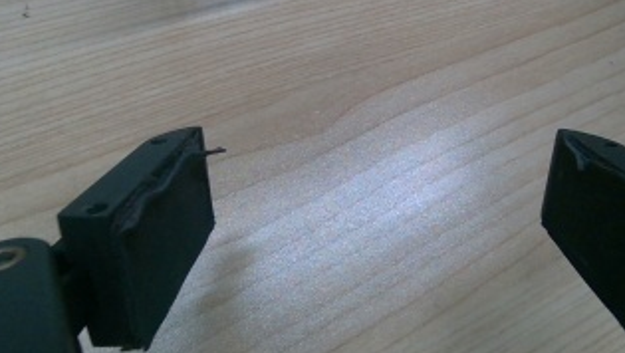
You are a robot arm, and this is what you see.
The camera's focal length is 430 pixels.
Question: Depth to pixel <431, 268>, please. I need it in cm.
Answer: 12.5 cm

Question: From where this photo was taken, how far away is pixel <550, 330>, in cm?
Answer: 11.8 cm

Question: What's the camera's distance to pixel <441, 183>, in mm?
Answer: 137 mm

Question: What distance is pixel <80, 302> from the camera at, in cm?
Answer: 7.4 cm

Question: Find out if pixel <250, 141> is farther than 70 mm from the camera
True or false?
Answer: True

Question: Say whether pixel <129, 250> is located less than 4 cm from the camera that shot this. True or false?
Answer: False

